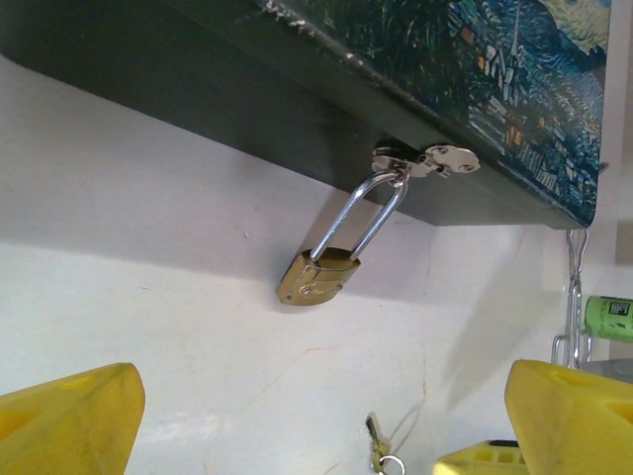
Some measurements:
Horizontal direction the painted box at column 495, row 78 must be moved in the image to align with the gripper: left.
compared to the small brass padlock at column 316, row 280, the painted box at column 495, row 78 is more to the right in this shot.
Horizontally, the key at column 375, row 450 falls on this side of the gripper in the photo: right
